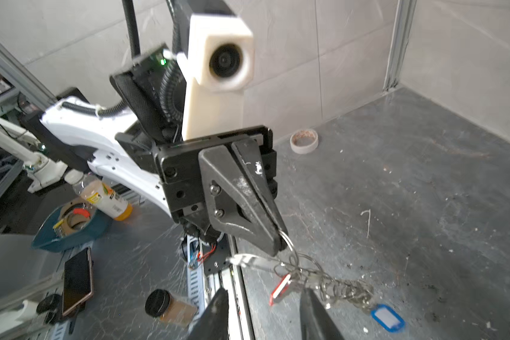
the tape roll @ (x=304, y=139) camera range (cm)	68.5
the tape roll @ (x=304, y=139) grip opening (cm)	9.2
